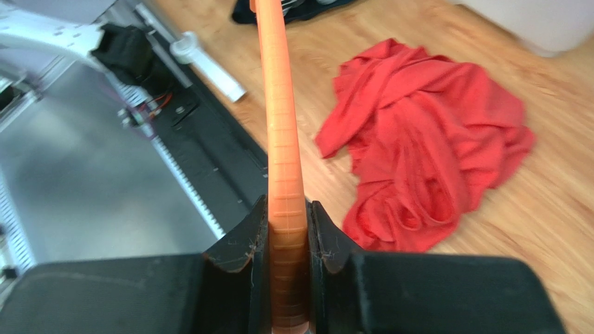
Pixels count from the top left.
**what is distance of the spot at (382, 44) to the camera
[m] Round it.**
0.45 m

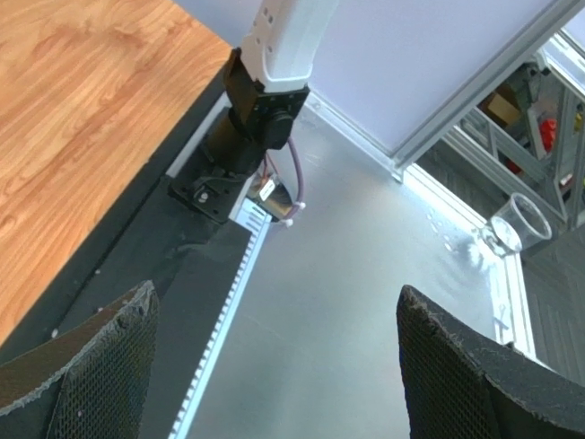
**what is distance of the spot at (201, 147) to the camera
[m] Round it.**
0.67 m

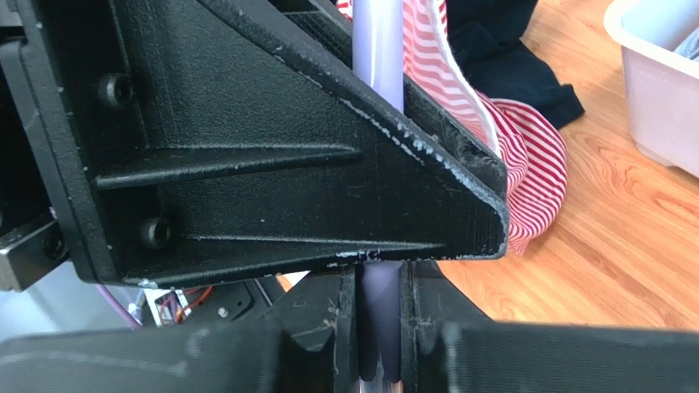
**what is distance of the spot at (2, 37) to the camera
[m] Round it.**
0.09 m

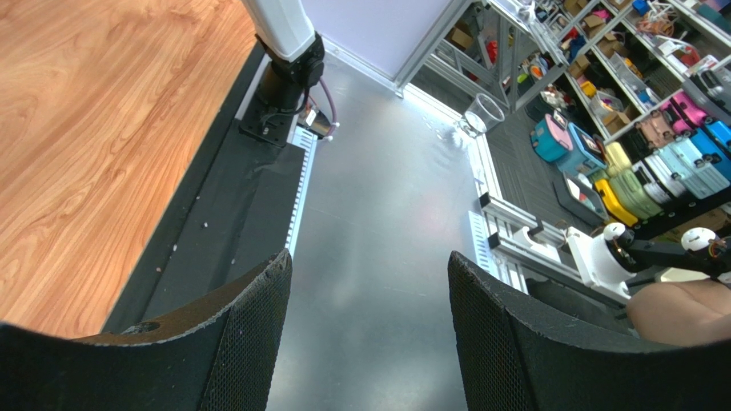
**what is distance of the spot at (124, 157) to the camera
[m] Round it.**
0.42 m

